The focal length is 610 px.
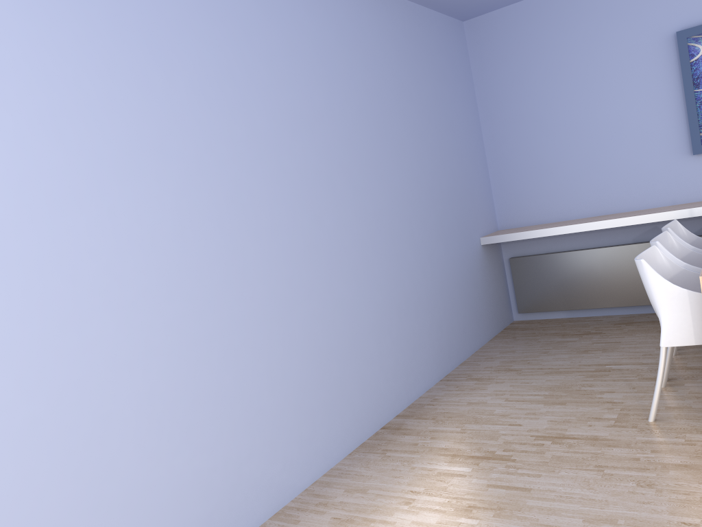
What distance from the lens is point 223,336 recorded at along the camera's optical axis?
2609 millimetres

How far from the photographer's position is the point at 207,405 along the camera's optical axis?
2.50 m

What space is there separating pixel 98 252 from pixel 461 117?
361 centimetres

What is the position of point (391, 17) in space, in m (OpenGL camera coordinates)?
(0.28, 1.70, -4.21)

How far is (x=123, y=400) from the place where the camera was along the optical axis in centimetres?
218

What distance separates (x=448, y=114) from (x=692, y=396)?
271 cm

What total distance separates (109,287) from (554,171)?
4013 mm

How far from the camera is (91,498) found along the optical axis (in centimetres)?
204

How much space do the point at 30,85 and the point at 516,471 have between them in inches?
96.8

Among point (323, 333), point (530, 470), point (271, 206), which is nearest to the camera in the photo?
point (530, 470)

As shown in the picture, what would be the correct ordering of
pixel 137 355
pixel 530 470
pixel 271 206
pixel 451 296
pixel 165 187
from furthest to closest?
pixel 451 296 → pixel 271 206 → pixel 530 470 → pixel 165 187 → pixel 137 355

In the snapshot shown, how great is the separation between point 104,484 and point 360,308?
1756 mm

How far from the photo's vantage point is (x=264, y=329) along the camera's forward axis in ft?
9.27

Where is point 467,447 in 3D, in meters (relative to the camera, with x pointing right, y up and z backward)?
(0.59, -0.93, -3.06)

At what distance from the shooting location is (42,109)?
2.05 meters

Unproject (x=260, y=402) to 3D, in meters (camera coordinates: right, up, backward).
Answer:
(-0.41, -0.63, -2.75)

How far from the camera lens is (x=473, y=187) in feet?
16.7

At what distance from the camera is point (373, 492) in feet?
9.11

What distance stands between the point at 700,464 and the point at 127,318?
2340 millimetres

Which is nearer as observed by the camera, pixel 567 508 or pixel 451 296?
pixel 567 508

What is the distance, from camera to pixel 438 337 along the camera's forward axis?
428cm

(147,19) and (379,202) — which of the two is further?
(379,202)

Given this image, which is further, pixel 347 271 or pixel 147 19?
pixel 347 271
